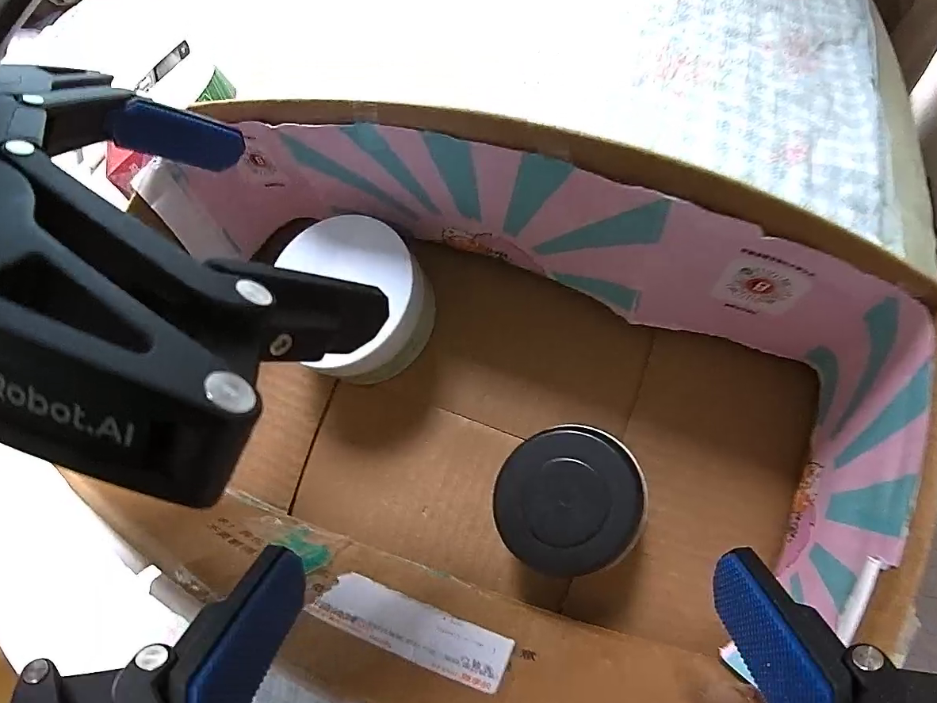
Before the grasp: does the black-lidded jar located at 569,501 fit within a 0.086 m grip aperture?
A: Yes
B: No
Answer: A
What's the range from the camera to the white jar located at 361,248?
A: 0.187 m
B: 0.318 m
Answer: A
What's the camera depth reading for the black-lidded jar located at 569,501?
A: 0.086 m
B: 0.158 m
Answer: B
